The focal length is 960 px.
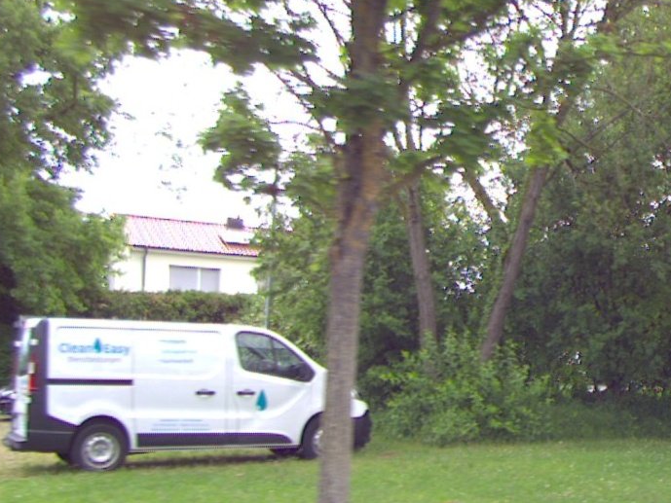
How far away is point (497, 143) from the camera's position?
293 inches

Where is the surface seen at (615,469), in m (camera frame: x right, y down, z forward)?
(3.29, 2.44, 10.81)

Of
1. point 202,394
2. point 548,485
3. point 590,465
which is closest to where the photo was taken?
point 548,485

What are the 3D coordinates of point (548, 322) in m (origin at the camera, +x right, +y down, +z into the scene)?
(3.98, 1.25, 17.57)

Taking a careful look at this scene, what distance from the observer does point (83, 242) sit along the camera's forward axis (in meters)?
34.3

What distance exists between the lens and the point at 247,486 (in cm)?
1007

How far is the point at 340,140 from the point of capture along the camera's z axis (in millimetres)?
7818

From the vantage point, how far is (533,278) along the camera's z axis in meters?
17.9

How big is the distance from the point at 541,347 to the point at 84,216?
21.4 metres

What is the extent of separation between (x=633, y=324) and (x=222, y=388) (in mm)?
7017

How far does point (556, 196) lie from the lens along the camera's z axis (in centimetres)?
1606

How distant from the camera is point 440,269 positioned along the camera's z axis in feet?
56.8

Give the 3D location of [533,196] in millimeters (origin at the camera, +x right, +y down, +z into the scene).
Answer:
(3421, -936, 16509)

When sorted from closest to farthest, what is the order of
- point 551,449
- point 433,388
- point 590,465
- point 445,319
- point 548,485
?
point 548,485, point 590,465, point 551,449, point 433,388, point 445,319

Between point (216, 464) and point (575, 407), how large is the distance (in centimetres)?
680

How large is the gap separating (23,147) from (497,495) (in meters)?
32.4

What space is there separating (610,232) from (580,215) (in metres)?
0.58

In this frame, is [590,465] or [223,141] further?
[590,465]

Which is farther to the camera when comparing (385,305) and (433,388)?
(385,305)

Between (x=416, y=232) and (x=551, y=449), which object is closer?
(x=551, y=449)

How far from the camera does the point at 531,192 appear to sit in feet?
51.7

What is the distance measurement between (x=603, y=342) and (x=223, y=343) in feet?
22.6

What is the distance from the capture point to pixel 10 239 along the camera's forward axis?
1280 inches
